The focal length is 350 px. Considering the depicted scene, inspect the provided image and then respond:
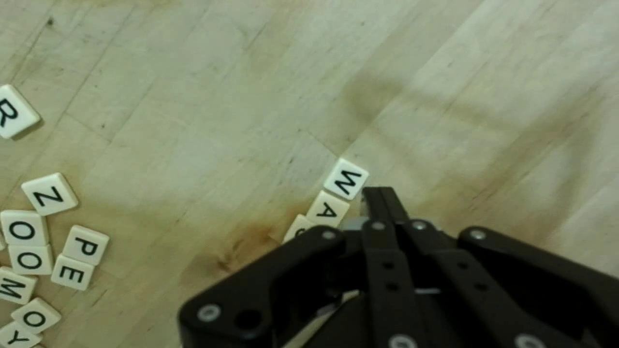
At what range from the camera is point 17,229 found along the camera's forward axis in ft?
0.593

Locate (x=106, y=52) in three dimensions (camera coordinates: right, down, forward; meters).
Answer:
(-0.092, -0.055, 0.158)

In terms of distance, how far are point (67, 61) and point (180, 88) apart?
48 mm

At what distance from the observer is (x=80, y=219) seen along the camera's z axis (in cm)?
18.7

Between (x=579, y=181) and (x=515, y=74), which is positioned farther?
(x=579, y=181)

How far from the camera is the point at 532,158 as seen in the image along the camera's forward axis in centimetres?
20.4

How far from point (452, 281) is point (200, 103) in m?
0.135

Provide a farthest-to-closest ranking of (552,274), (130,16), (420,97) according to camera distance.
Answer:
(420,97) > (130,16) > (552,274)

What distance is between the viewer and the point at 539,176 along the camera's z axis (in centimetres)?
20.9

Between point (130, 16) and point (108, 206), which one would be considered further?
point (108, 206)

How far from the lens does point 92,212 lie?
0.611ft

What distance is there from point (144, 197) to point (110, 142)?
0.032 meters

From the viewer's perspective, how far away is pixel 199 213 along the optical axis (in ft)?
0.635

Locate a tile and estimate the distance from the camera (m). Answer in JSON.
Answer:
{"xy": [328, 209], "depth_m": 0.197}

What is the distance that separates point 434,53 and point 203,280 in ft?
0.583

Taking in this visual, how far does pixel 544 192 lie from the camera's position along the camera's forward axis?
214 millimetres

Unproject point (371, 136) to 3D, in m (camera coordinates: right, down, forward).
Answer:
(0.031, -0.021, 0.188)

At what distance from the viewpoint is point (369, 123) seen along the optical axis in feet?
0.607
